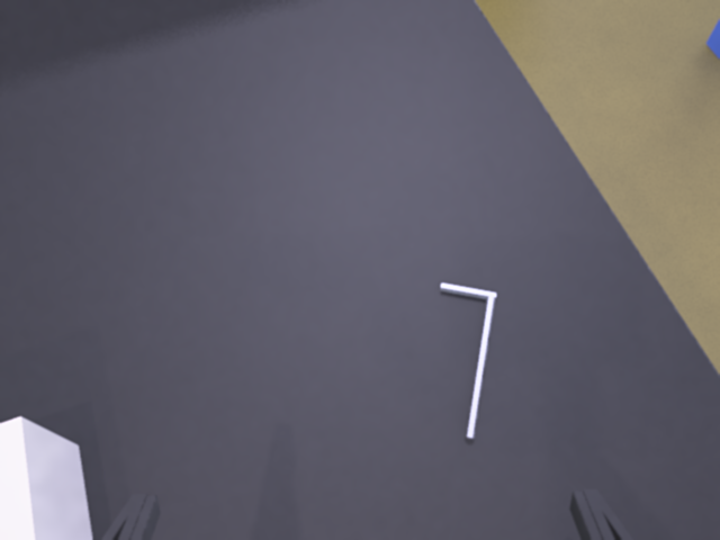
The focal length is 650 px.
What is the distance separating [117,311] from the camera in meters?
0.287

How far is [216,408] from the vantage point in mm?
265

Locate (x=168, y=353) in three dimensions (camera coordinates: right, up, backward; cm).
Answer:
(-8.1, -3.6, -27.7)

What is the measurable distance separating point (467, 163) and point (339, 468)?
0.154m

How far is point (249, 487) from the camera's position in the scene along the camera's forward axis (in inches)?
9.86

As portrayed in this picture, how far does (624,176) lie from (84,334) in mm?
1220

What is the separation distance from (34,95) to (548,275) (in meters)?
0.280

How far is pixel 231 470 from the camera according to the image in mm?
254

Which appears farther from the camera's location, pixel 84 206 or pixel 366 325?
pixel 84 206

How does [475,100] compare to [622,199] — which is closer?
[475,100]

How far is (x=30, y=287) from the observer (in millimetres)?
295

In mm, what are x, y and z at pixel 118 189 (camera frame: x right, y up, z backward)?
(-117, 39, -317)

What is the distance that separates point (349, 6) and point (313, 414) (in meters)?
0.232

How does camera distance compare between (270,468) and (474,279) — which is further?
(474,279)

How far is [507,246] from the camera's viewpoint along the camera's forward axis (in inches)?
11.51

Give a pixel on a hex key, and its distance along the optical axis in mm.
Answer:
(482, 351), 267 mm

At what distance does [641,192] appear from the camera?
4.188 ft

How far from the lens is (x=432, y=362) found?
269 millimetres
